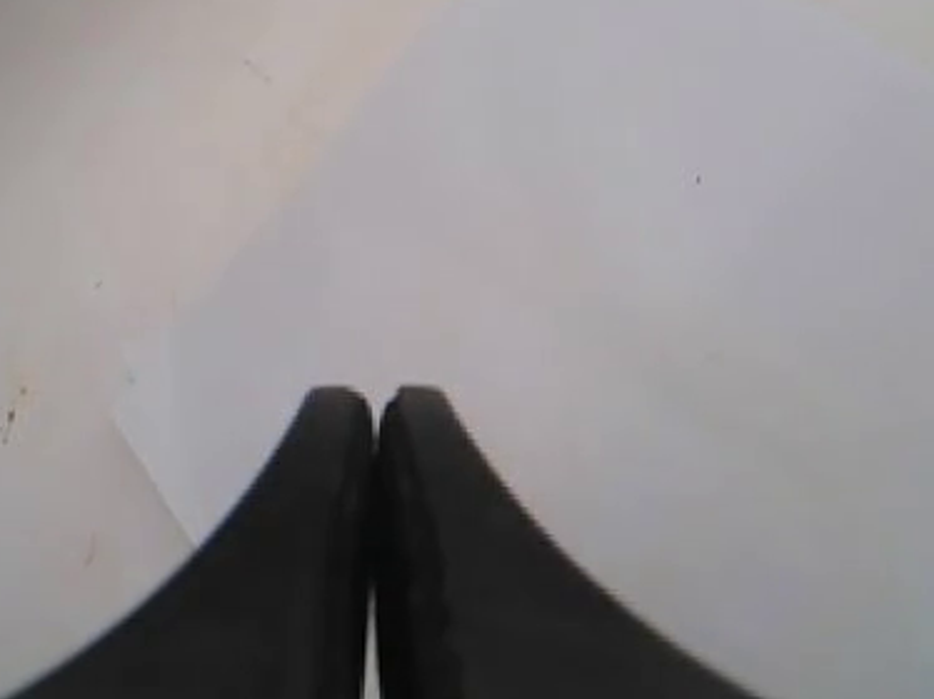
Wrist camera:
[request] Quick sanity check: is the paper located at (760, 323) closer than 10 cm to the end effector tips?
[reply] No.
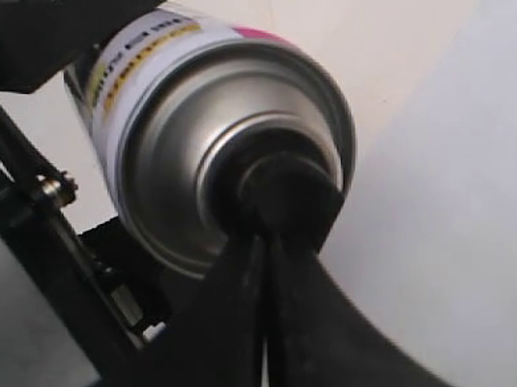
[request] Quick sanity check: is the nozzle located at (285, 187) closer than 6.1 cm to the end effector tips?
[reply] Yes.
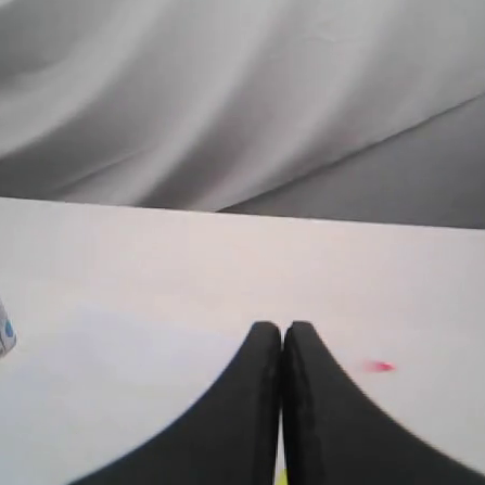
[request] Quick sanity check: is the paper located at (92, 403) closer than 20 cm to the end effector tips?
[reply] No.
